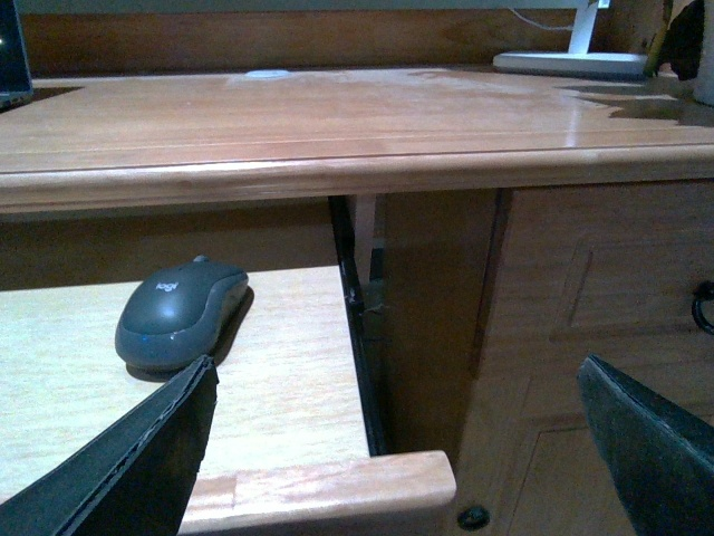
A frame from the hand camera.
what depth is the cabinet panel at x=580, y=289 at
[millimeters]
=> 378 mm.
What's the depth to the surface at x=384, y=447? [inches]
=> 7.5 in.
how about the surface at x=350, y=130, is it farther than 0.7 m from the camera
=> No.
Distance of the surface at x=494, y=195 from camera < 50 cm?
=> Yes.
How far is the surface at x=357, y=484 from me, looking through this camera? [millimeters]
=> 157 mm.
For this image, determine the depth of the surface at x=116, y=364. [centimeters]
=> 23.7 cm.
